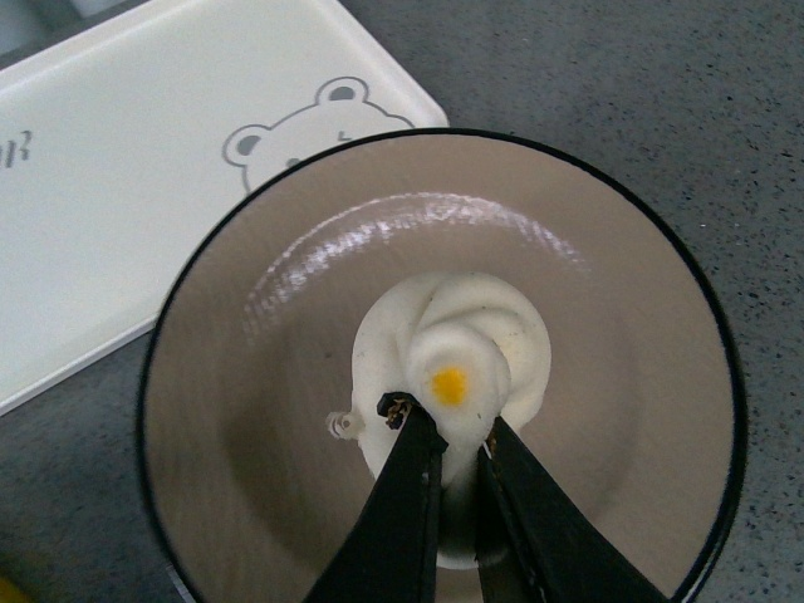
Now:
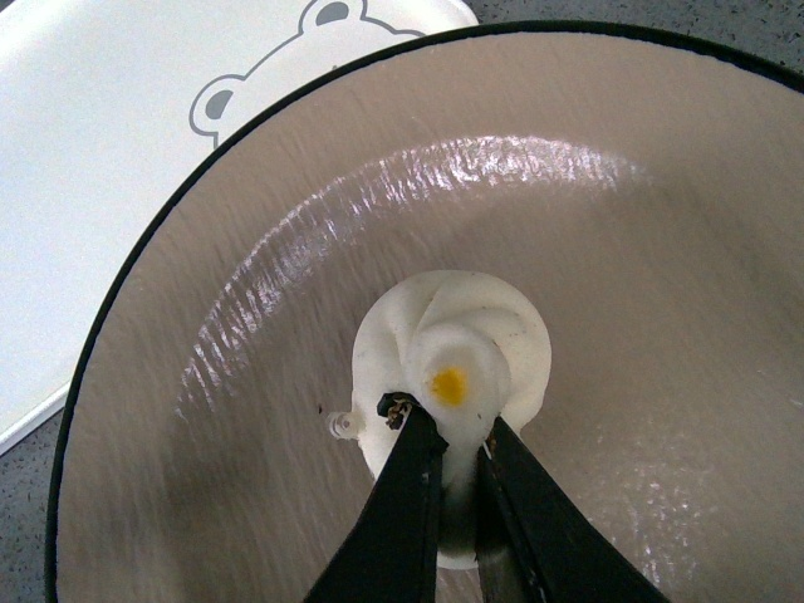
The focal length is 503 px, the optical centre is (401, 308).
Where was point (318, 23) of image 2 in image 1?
[331, 99]
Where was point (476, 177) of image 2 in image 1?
[441, 217]
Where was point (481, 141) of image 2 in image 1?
[447, 195]
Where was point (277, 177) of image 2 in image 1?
[312, 201]
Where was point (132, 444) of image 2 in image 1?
[197, 362]
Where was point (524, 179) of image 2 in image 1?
[471, 221]
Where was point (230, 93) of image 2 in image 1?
[258, 138]
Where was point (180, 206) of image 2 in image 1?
[245, 210]
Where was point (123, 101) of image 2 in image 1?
[165, 130]
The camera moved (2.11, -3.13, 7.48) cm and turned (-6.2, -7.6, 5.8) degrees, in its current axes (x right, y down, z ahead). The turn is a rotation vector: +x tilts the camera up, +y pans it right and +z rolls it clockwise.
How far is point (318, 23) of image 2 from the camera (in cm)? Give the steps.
Match in image 1: (331, 99)
Lens distortion: small
With the camera's turn undone = (331, 99) rotated by (6.2, 7.6, -5.8) degrees = (372, 40)
Disparity in x = 372 - 318 = 54 px
Pixels from centre = 372 - 401 = -29 px
Depth = (focal length × move right - pixels from centre × move ahead) / disparity = (503 × 2.11 - (-29) × 7.48) / 54 = (1061.33 - (-216.92)) / 54 = 1278.25 / 54 = 23.7 cm
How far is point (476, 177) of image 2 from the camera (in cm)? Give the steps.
Match in image 1: (441, 217)
Lens distortion: small
With the camera's turn undone = (441, 217) rotated by (6.2, 7.6, -5.8) degrees = (498, 150)
Disparity in y = 150 - 177 = -27 px
Pixels from centre = 150 - 308 = -158 px
Depth = (focal length × move down - pixels from centre × move ahead) / disparity = (503 × (-3.13) - (-158) × 7.48) / (-27) = (-1574.39 - (-1181.84)) / (-27) = -392.55 / (-27) = 14.5 cm
